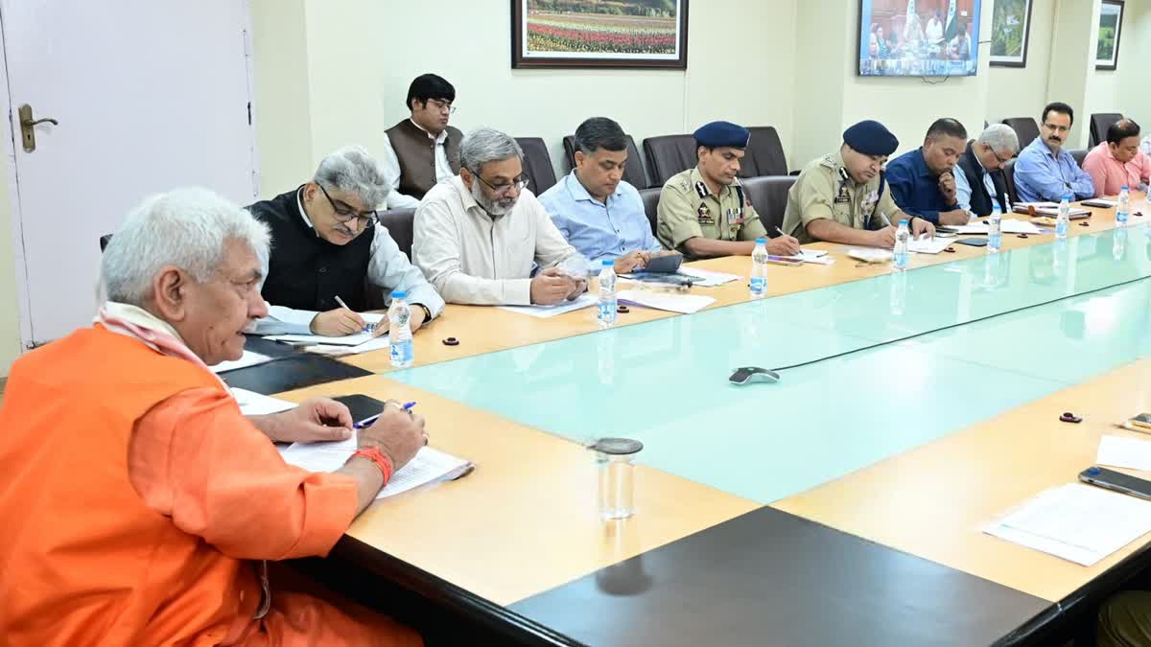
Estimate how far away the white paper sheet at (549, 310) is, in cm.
323.4
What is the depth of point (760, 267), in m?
3.60
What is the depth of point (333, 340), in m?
2.77
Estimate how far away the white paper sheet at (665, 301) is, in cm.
336.3
